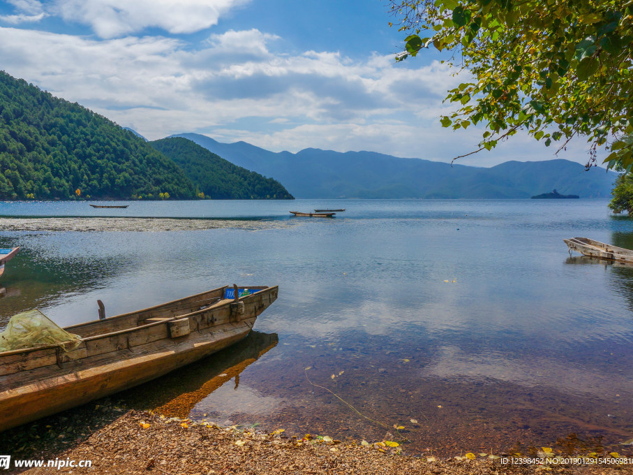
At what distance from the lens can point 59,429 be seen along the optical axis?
793 centimetres

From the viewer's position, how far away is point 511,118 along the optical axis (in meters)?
7.44

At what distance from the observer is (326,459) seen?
720 cm

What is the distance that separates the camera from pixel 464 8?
198 inches

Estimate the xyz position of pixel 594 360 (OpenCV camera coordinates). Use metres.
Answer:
(9.06, 4.01, 12.94)

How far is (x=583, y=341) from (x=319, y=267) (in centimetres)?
1850

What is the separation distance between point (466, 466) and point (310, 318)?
10657mm

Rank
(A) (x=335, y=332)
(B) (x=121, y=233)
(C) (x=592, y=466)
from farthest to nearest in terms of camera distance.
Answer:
1. (B) (x=121, y=233)
2. (A) (x=335, y=332)
3. (C) (x=592, y=466)

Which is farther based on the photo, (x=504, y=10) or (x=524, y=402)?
(x=524, y=402)

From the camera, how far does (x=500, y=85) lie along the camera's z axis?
22.5 feet

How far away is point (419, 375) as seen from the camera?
11592 mm

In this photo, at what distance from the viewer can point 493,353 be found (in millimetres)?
13497

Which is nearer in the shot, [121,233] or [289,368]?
[289,368]

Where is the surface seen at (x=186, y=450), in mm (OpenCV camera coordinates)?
(-2524, 4135, 7352)

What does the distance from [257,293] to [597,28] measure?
1217 cm

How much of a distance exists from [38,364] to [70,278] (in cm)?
2005

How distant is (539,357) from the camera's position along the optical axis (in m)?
13.2

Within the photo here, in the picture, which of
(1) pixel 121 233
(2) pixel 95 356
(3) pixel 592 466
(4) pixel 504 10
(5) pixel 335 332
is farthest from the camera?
(1) pixel 121 233

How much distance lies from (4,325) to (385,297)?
58.5 ft

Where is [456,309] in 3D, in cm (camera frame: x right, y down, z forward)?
(683, 352, 1918)

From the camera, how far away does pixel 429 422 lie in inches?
353

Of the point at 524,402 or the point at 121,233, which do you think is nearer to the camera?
the point at 524,402

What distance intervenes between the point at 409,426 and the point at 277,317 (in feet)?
31.3
